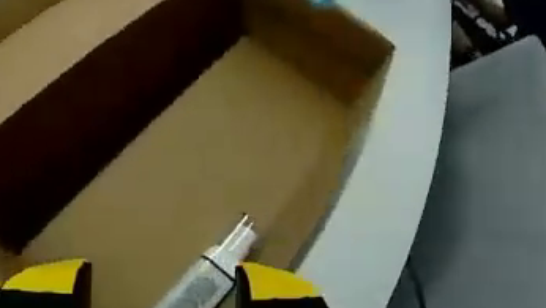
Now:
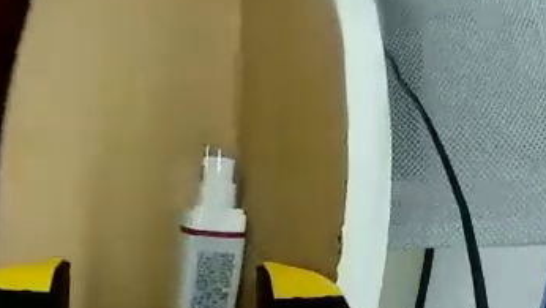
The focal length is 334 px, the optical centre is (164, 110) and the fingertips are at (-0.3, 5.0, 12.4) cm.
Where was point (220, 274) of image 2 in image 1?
[203, 294]
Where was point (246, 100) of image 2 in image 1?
[288, 210]
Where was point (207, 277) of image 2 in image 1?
[194, 291]
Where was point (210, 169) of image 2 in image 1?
[239, 231]
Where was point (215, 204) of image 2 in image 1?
[230, 251]
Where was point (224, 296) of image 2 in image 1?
out of view
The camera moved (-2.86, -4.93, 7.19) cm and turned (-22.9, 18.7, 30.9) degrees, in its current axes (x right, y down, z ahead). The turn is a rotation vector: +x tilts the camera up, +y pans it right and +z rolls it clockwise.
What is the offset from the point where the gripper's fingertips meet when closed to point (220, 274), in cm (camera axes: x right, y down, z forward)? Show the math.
In image 1: (203, 294)
Lens distortion: large, but it mostly cancels out here
With the camera's turn undone = (203, 294) rotated by (22.9, -18.7, -30.9) degrees = (144, 136)
Disparity in y = 136 - 274 = -138 px
Pixels from centre = 136 - 110 = 26 px
Depth = (focal length * move down - pixels from centre * move ahead) / disparity = (334 * (-4.93) - 26 * 7.19) / (-138) = (-1646.62 - 186.94) / (-138) = -1833.56 / (-138) = 13.3 cm
Right of the camera ~ 2.5 cm
Down from the camera ~ 7.2 cm
Offset = (right, down, depth) - fingertips = (2.5, 7.2, 13.3) - (-0.3, 5.0, 12.4) = (2.8, 2.2, 0.9) cm
Would the fingertips close on that exact spot? no
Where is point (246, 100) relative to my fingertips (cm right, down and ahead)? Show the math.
In image 1: (288, 210)
Lens distortion: too large to triangulate
Estimated depth ~ 17.5 cm
Right of the camera = (x - centre x) * depth / focal length = (246 - 164) * 17.5 / 334 = 4.3 cm
Down from the camera = (y - centre y) * depth / focal length = (100 - 110) * 17.5 / 334 = -0.5 cm
Offset = (right, down, depth) - fingertips = (4.3, -0.5, 17.5) - (-0.3, 5.0, 12.4) = (4.6, -5.5, 5.1) cm
Would the fingertips close on that exact spot? no
